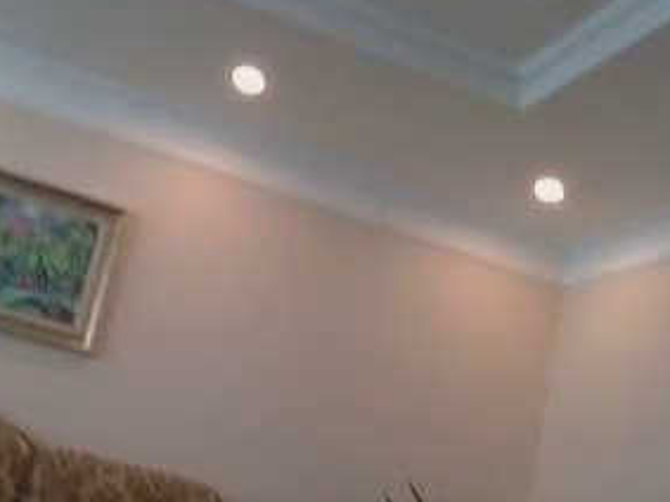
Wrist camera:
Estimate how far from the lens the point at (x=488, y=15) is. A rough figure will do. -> About 345 cm.
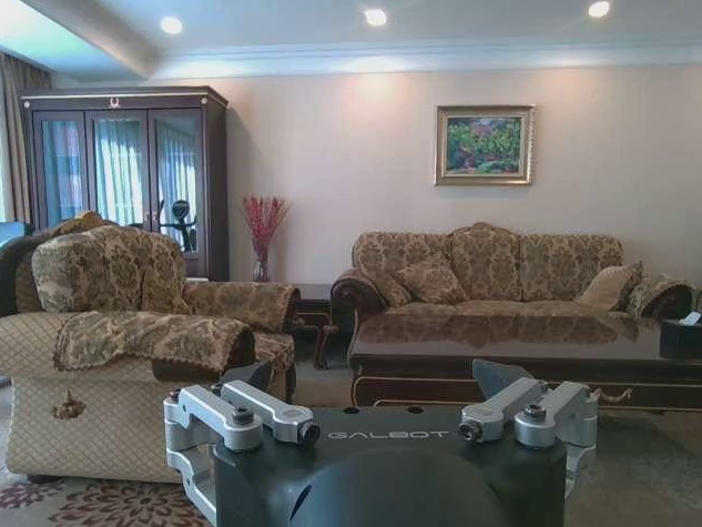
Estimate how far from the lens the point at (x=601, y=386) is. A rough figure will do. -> About 170 cm.
